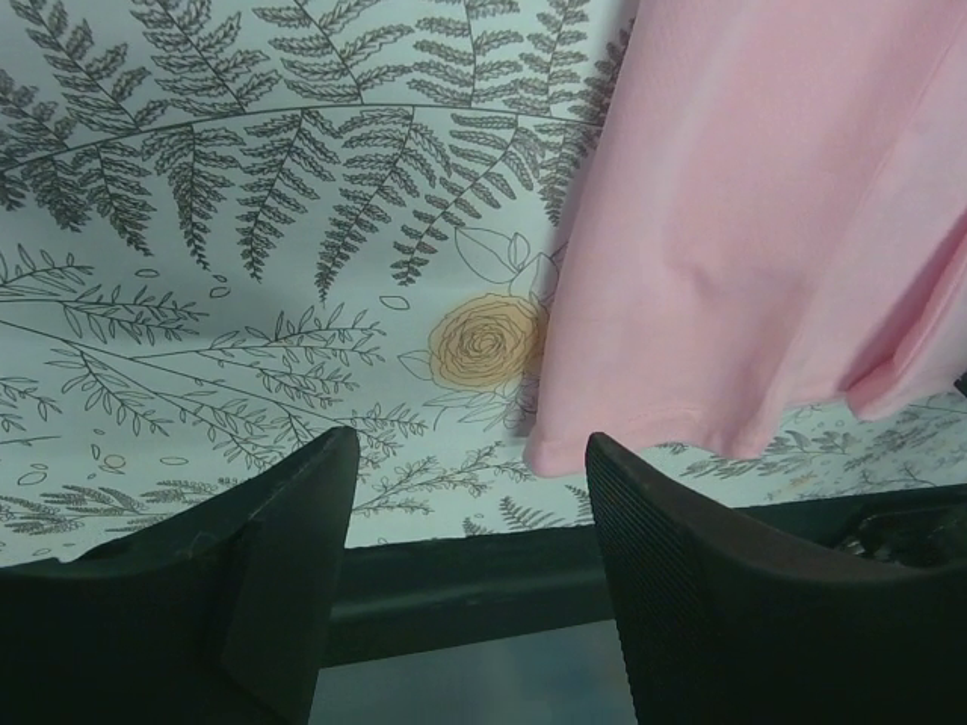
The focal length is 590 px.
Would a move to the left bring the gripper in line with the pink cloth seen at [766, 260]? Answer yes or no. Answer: no
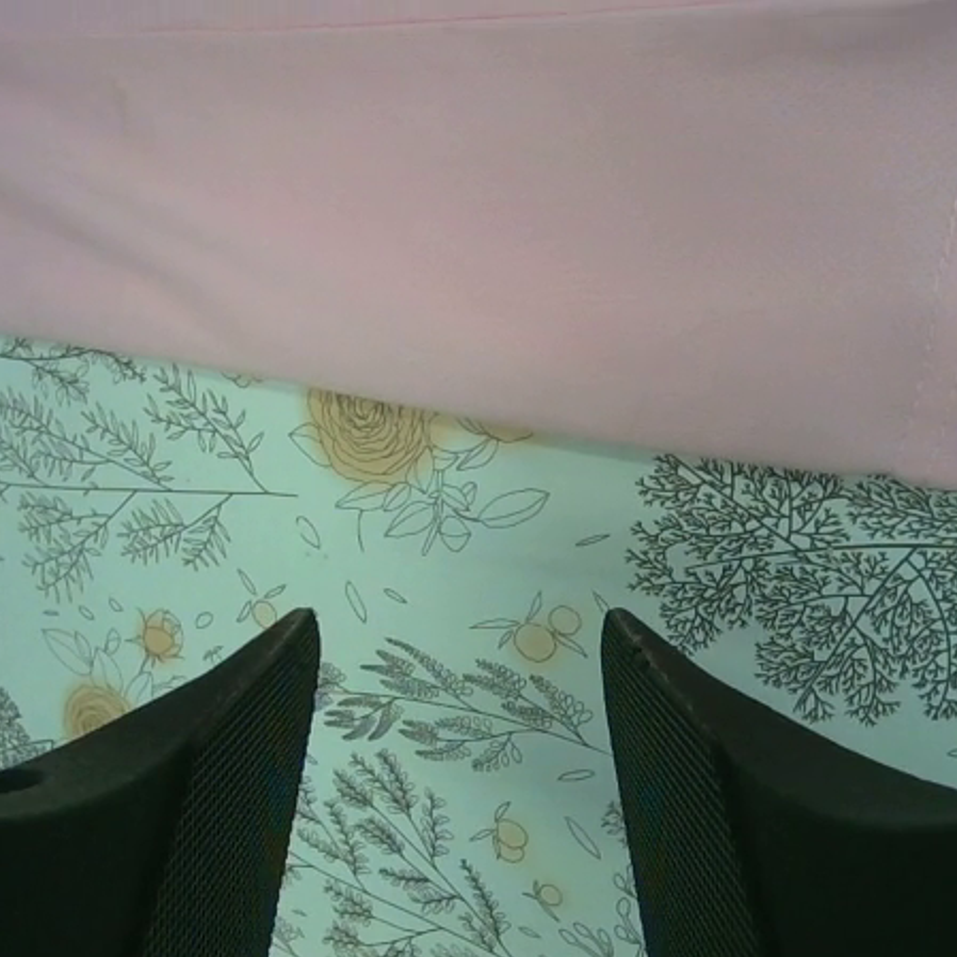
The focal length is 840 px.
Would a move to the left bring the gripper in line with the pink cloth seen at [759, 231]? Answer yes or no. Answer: no
